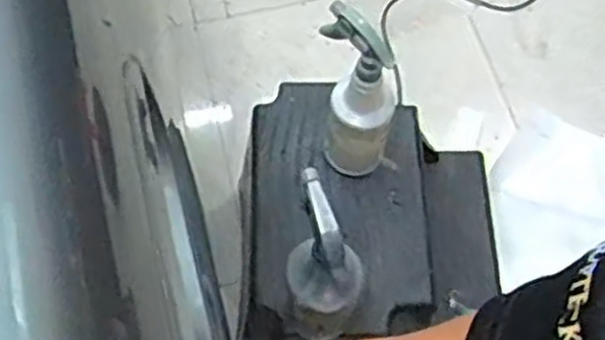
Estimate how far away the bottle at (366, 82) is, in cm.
105.0
